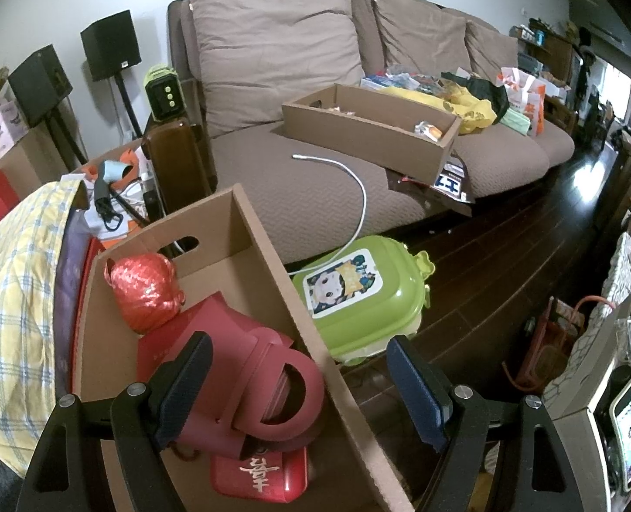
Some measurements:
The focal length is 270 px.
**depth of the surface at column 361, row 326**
About 436 mm from the camera.

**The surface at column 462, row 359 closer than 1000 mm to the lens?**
yep

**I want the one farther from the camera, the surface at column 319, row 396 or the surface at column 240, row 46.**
I think the surface at column 240, row 46.

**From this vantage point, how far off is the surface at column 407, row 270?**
I'd say 460 mm.

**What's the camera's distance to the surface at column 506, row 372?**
The surface at column 506, row 372 sits about 583 mm away.

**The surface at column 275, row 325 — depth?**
Looks like 306 mm.

